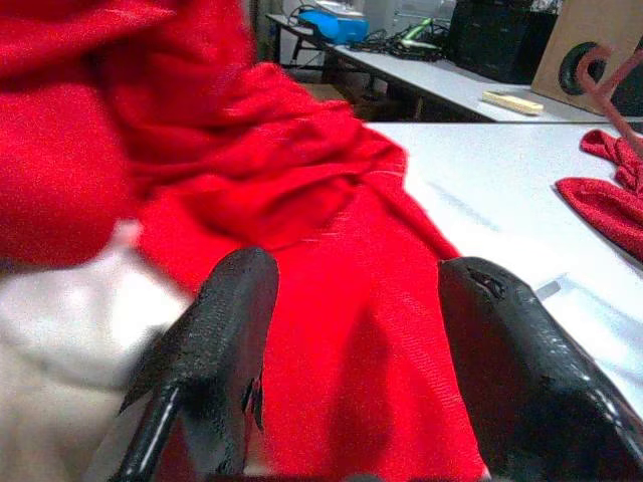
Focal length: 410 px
Prompt: As seen in the photo, which lies farther from the camera: the surface at [209, 371] or the red shirt at [332, 282]?
Response: The red shirt at [332, 282]

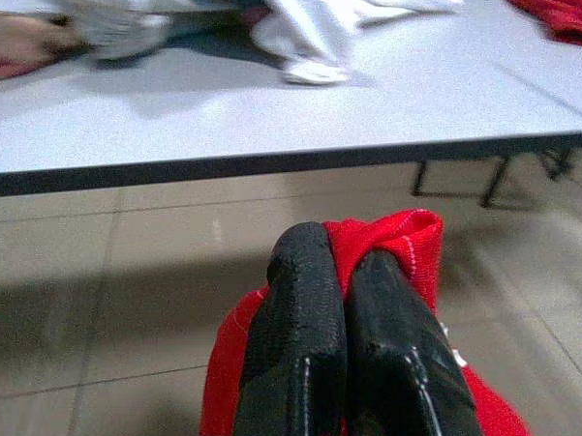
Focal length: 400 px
Prompt: As seen in the photo, which lies farther from the camera: the surface at [93, 371] or the surface at [190, 49]?
Response: The surface at [93, 371]

